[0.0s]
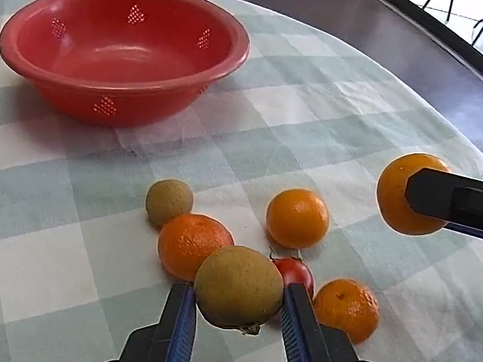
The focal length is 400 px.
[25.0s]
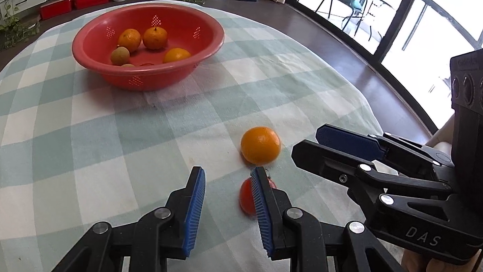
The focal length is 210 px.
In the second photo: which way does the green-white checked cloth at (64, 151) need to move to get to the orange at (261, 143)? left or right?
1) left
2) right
2) right
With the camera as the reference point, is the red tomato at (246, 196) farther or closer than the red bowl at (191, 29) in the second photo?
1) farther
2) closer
2) closer
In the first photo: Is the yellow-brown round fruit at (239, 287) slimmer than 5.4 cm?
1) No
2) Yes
2) Yes
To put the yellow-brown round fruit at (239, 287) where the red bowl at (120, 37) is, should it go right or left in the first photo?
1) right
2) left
2) left
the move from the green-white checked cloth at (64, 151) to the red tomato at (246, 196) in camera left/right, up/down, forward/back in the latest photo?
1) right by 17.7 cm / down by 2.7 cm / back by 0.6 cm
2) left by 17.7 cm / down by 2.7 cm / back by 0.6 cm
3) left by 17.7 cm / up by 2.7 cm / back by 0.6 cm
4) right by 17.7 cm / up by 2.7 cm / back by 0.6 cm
1) right by 17.7 cm / down by 2.7 cm / back by 0.6 cm
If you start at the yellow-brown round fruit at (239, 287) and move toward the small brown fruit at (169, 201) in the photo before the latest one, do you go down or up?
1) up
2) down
1) up
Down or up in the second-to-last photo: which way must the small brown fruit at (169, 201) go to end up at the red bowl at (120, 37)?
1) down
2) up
2) up
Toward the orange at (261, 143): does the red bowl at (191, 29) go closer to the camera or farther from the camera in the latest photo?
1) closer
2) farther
1) closer
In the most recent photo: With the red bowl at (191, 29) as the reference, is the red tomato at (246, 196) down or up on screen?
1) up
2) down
2) down
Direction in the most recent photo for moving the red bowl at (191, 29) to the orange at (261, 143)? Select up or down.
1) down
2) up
1) down
